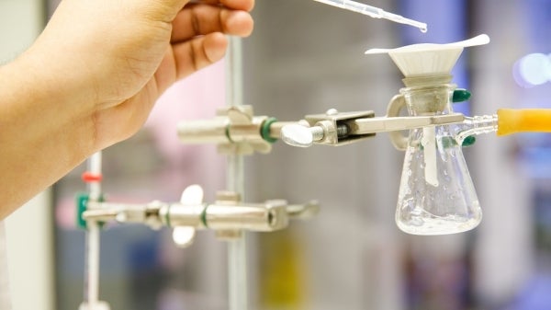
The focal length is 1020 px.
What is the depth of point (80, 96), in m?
0.68
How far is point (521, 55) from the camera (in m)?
1.13
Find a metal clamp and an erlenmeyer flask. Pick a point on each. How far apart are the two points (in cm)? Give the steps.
Metal clamp: at (204, 214), depth ≈ 76.1 cm
Erlenmeyer flask: at (434, 172), depth ≈ 64.0 cm
Offset across the image ≈ 15.6 cm
Depth offset = 76.1 − 64.0 = 12.1 cm
Total distance = √(offset across the image² + depth offset²) = √(15.6² + 12.1²) = 19.7 cm
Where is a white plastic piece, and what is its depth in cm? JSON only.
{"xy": [429, 56], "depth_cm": 61.8}
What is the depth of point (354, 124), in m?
0.63
